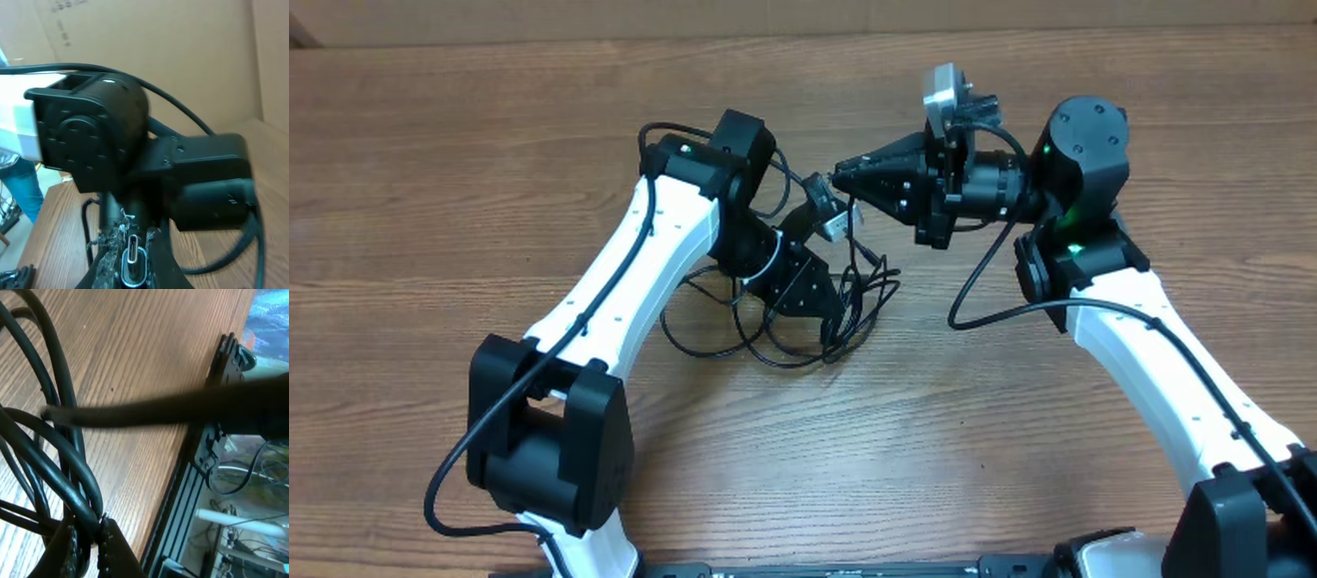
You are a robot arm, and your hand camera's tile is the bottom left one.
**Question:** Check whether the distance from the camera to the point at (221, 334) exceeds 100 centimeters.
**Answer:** nope

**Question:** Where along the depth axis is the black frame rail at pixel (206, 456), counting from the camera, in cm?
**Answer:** 42.7 centimeters or so.

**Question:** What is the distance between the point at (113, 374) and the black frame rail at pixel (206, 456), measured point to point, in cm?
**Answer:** roughly 19.4 centimeters

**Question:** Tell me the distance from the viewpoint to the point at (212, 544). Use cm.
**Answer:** 249.2 centimeters or so.

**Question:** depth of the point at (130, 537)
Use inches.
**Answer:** Roughly 13.6 inches.

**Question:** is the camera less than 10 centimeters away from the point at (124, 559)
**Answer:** yep

